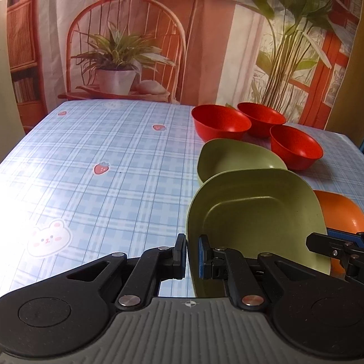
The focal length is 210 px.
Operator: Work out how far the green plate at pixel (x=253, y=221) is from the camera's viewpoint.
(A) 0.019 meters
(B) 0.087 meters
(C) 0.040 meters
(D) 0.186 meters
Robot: D
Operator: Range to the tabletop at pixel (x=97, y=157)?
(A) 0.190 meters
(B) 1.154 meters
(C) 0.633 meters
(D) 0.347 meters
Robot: D
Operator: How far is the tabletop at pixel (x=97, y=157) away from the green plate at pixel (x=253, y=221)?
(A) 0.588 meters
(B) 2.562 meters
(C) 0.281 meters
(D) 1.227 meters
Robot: C
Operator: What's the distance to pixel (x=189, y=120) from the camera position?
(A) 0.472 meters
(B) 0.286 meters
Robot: A
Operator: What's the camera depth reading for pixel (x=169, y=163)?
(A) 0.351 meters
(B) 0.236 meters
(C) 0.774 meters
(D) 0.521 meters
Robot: A
